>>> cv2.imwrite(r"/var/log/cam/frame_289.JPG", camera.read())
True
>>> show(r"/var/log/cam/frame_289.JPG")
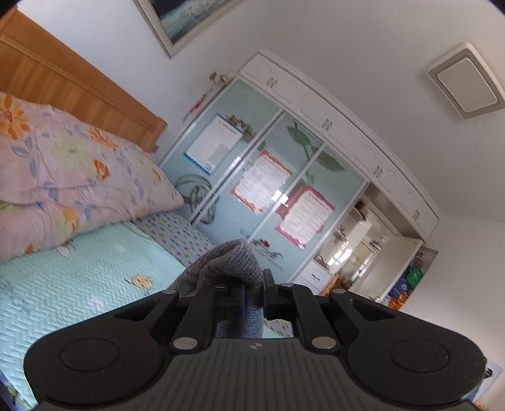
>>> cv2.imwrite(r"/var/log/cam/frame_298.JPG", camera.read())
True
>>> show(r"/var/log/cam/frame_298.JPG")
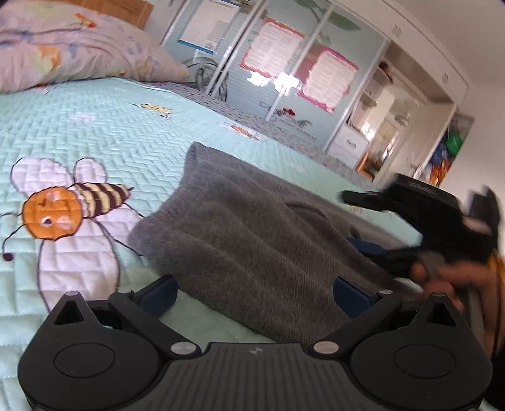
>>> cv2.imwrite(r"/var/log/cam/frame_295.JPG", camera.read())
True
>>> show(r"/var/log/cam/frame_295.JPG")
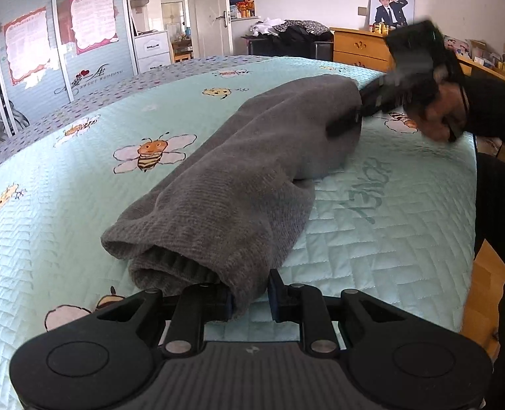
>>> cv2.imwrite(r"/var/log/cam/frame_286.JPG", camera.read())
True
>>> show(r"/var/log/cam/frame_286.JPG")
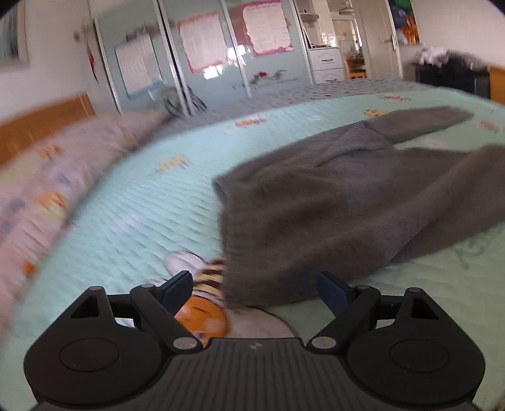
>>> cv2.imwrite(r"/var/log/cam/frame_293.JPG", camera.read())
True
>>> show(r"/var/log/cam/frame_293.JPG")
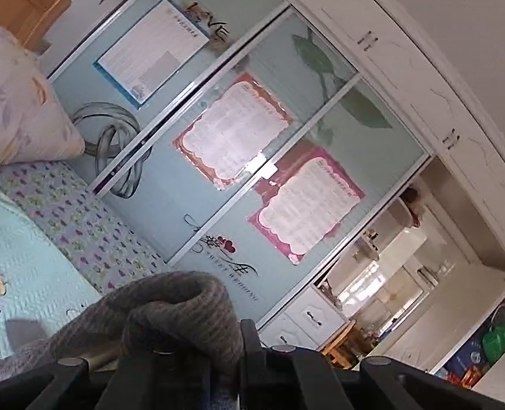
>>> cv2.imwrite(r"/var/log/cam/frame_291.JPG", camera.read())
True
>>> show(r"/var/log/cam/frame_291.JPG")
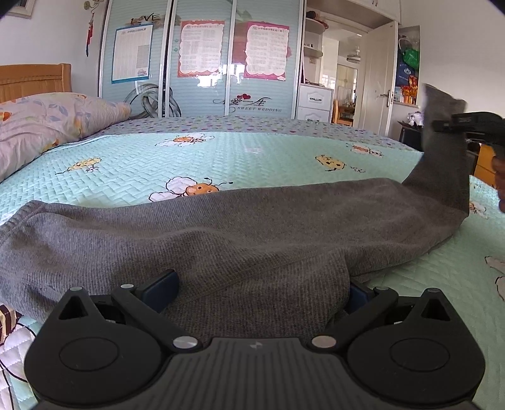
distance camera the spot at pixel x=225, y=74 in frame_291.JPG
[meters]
Roughly 2.02 metres

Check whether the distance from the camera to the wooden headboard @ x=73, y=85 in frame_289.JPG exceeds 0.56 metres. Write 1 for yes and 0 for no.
1

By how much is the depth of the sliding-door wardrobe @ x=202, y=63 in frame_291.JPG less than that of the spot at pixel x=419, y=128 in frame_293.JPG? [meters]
0.81 metres

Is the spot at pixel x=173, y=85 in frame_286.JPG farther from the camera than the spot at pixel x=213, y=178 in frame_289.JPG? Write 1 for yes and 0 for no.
0

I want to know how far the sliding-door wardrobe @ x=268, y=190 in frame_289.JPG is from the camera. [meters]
Roughly 2.71 metres

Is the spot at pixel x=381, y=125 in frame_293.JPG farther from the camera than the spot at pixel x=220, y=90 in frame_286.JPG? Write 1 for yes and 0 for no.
1

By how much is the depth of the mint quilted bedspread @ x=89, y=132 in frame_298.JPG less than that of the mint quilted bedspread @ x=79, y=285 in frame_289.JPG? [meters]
0.23 metres

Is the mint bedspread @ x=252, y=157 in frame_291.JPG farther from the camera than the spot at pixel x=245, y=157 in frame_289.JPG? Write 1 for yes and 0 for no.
0

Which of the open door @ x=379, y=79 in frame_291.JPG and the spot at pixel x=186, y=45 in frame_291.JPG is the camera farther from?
The open door @ x=379, y=79 in frame_291.JPG

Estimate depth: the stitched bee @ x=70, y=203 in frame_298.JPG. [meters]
Roughly 0.15 metres

